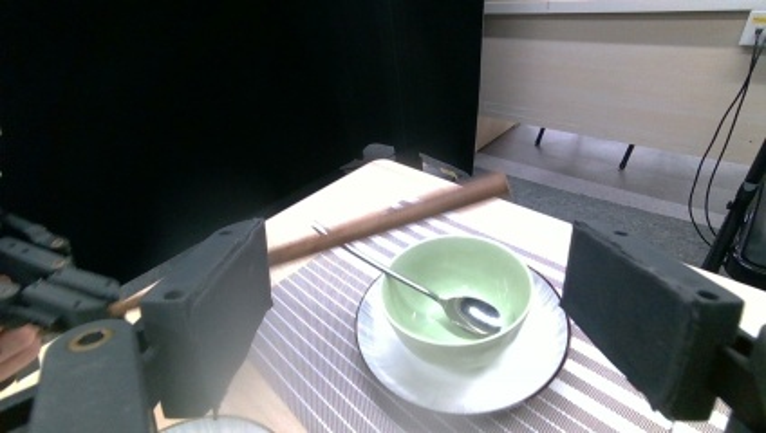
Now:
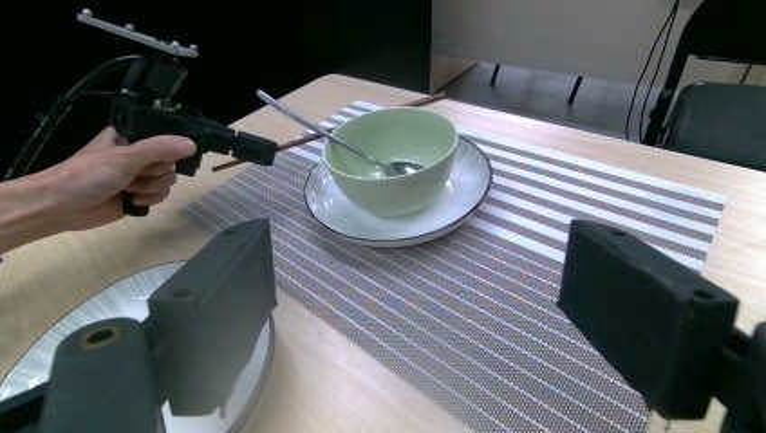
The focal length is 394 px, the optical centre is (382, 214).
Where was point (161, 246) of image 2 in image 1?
hidden
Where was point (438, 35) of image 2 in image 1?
[483, 97]
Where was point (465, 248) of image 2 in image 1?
[544, 423]
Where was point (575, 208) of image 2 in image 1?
hidden
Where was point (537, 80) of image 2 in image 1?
[585, 141]
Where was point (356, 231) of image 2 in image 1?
[413, 384]
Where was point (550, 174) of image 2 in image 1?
hidden
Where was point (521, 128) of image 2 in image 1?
hidden
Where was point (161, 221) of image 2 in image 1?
hidden
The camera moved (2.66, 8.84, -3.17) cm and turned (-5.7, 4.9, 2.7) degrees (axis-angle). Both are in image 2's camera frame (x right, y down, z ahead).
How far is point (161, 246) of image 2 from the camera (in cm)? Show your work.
Same point in image 1: hidden, so can't triangulate
Estimated depth ≈ 40.0 cm
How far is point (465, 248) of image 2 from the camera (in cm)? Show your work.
Same point in image 1: (544, 423)
Lens distortion: small
Corrected for the turn = (544, 423) rotated by (5.7, -4.9, -2.7) degrees = (508, 363)
Disparity in y = 363 - 248 = 115 px
Pixels from centre = 363 - 214 = 149 px
Depth = (focal length * move down - pixels from centre * move ahead) / disparity = (394 * 8.84 - 149 * (-3.17)) / 115 = (3482.96 - (-472.33)) / 115 = 3955.29 / 115 = 34.4 cm
